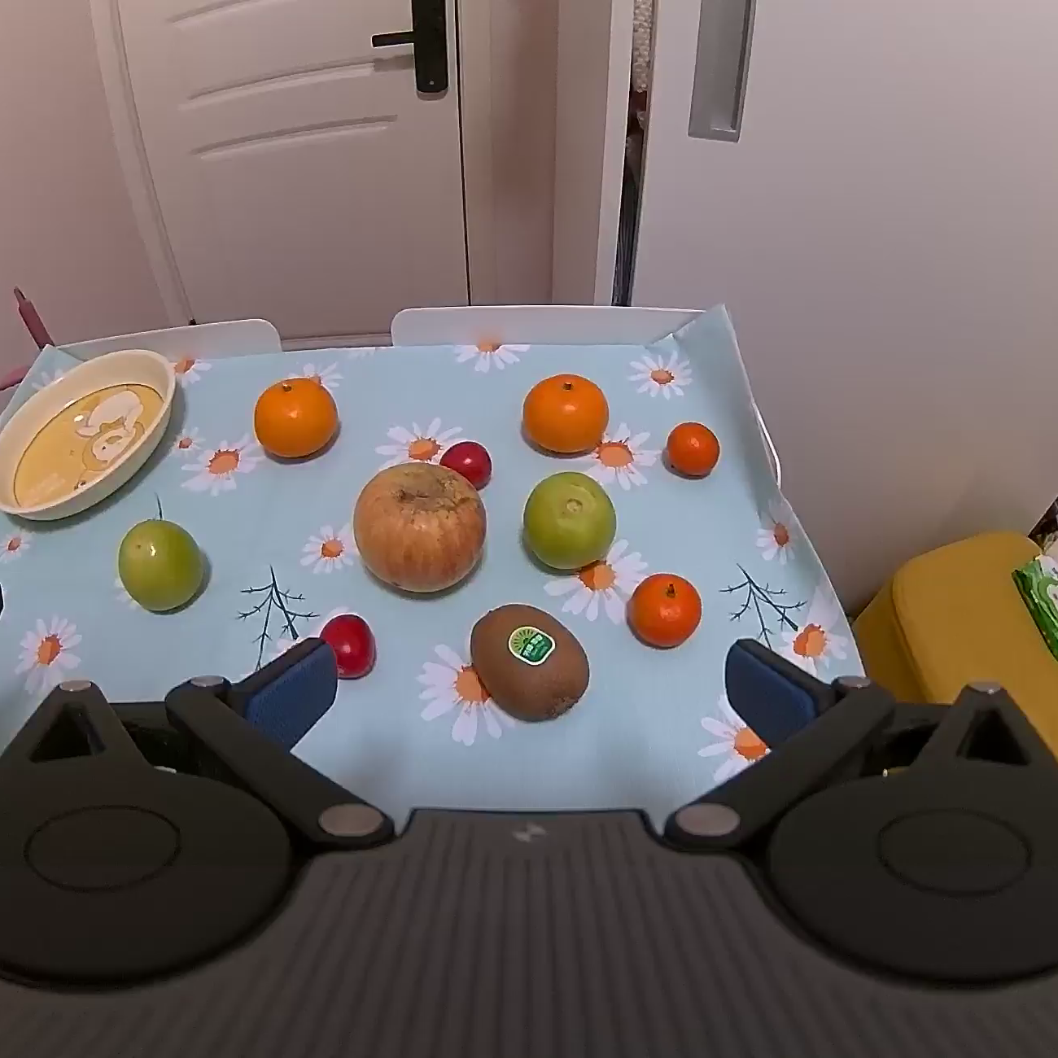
Query: Find the distance between the kiwi at column 534, row 666 and the camera.
1. 272 millimetres 2. 590 millimetres
Result: 1.
Query: Looking at this photo, what's the depth of the cream bowl at column 113, row 435?
1. 604 millimetres 2. 214 millimetres 3. 302 millimetres 4. 427 millimetres
Result: 4.
Query: What's the camera depth reading for the red cherry tomato at column 344, row 633?
1. 112 millimetres 2. 182 millimetres 3. 297 millimetres
Result: 3.
Query: I'm wondering whether the kiwi at column 534, row 666 is less wide than 31 millimetres.
1. Yes 2. No
Result: 2.
